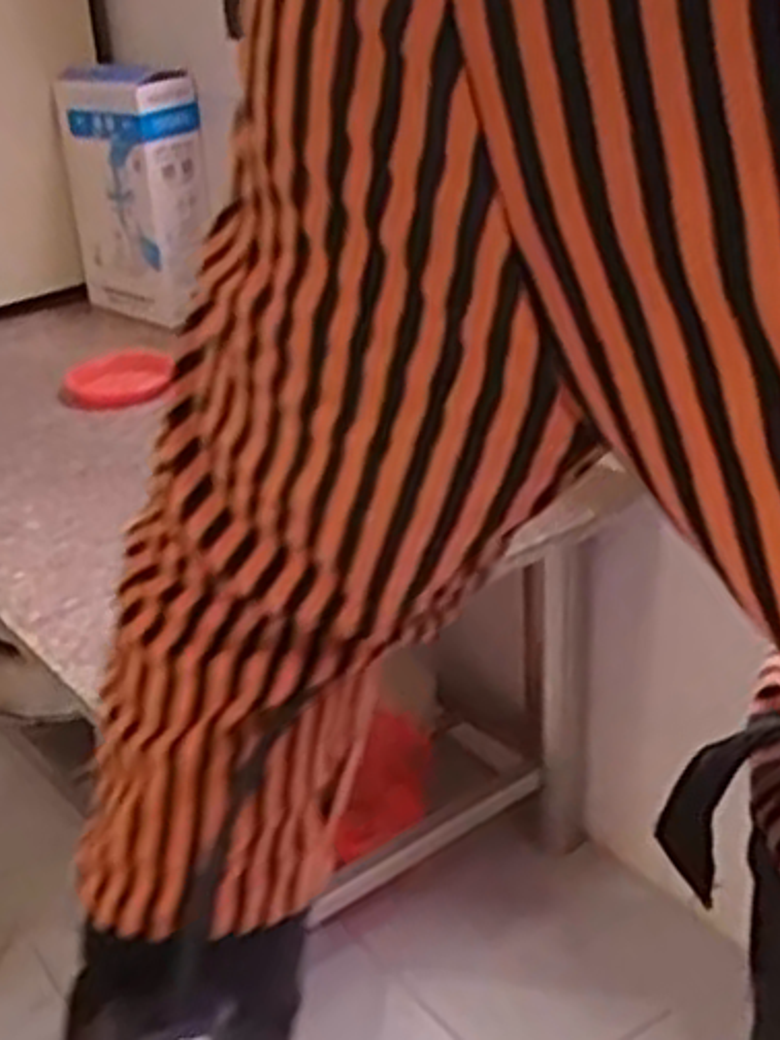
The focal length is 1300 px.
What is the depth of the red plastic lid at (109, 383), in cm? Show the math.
Endpoints: (59, 392), (173, 369)
Physical size ≈ 15.7 cm
Size in the image = √((173 − 59)² + (392 − 369)²) = 116 px
Distance = focal length × physical size ÷ size in the image = 1300 × 15.7 ÷ 116 = 175.9 cm
